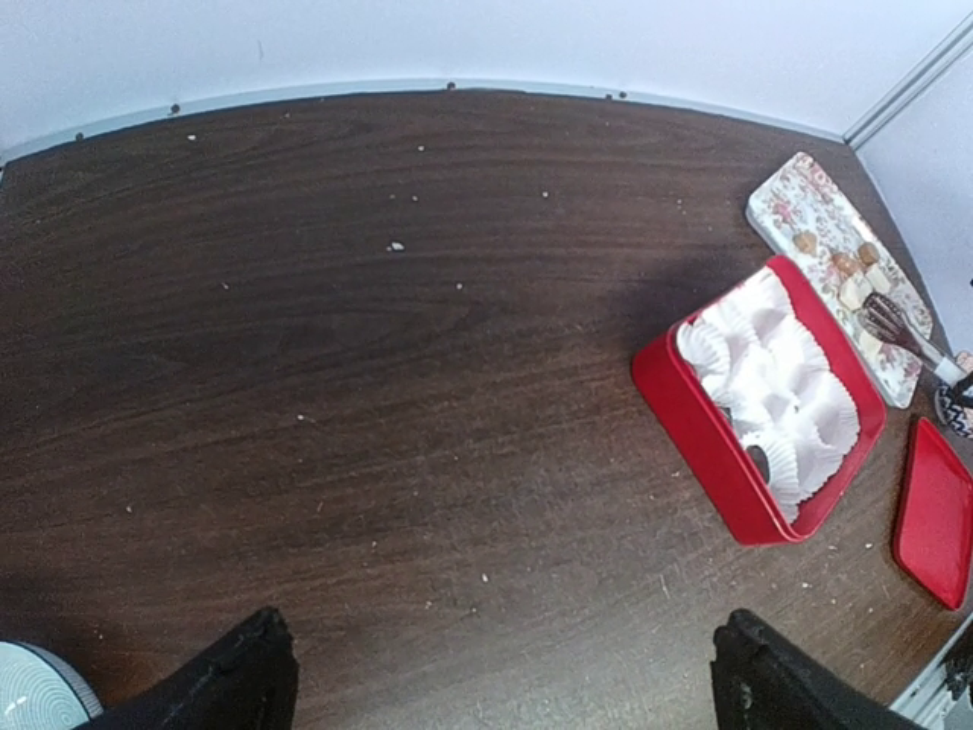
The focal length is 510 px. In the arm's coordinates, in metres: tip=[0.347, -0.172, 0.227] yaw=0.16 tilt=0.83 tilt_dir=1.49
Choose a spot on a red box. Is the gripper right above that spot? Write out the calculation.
Red box: at (700, 441)
Going straight down, the gripper lands at: (412, 595)
Error right in the picture ≈ 0.191 m
Error up in the picture ≈ 0.101 m
Picture right, in the arm's axes = (cos(yaw), sin(yaw)) = (cos(0.16), sin(0.16)) = (0.987, 0.159)
Picture up, in the arm's axes = (-sin(yaw), cos(yaw)) = (-0.159, 0.987)
Move = error right × picture right + error up × picture up = 0.191 × (0.987, 0.159) + 0.101 × (-0.159, 0.987) = (0.172, 0.130) m
New position = tip + move = (0.347, -0.172) + (0.172, 0.130) = (0.519, -0.042) m
Length of the move = √(0.172² + 0.130²) = 0.216 m
Lined up (within 0.02 m)? 0.216 ≥ 0.02, so no
